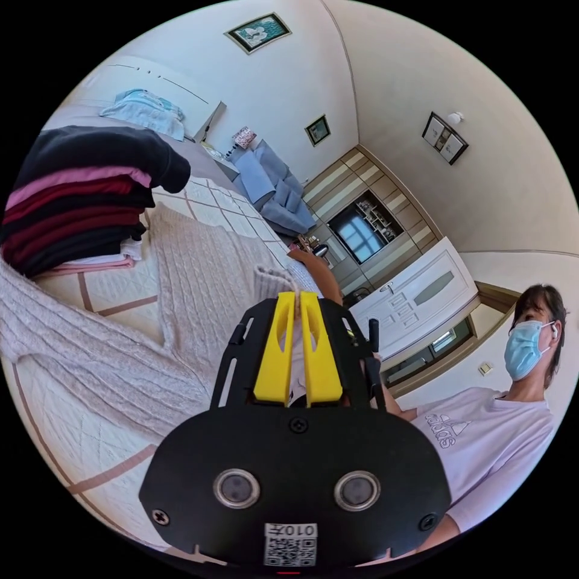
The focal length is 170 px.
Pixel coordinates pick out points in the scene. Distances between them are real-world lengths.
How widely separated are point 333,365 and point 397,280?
262.8cm

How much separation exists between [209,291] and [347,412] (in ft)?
1.378

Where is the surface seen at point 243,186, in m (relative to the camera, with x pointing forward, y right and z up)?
(2.021, -0.652, 1.510)

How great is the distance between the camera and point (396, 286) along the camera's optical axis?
2201 millimetres

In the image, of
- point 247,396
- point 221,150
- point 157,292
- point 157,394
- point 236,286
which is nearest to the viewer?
point 247,396

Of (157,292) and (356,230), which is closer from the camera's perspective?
(157,292)

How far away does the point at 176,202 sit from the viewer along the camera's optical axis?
505mm

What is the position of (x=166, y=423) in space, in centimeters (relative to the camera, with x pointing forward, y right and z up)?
(16.7, -18.5, -19.0)

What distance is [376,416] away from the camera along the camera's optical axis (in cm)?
4.6

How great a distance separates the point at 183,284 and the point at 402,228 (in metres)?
4.685

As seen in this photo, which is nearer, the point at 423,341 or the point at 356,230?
the point at 423,341

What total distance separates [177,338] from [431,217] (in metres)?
5.224

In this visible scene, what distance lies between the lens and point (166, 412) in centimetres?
17.7

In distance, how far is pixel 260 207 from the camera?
2.112 meters

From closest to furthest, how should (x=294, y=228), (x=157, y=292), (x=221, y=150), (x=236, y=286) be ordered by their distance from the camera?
(x=157, y=292)
(x=236, y=286)
(x=221, y=150)
(x=294, y=228)

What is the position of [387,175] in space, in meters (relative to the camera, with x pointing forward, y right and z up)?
(3.314, 2.514, 3.123)

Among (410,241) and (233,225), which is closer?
(233,225)

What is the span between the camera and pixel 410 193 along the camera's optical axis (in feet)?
10.613

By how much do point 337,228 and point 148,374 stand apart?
457.2cm

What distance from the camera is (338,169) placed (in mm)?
3656

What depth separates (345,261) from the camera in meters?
4.115

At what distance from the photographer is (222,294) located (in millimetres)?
427

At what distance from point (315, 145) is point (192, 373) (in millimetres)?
4216
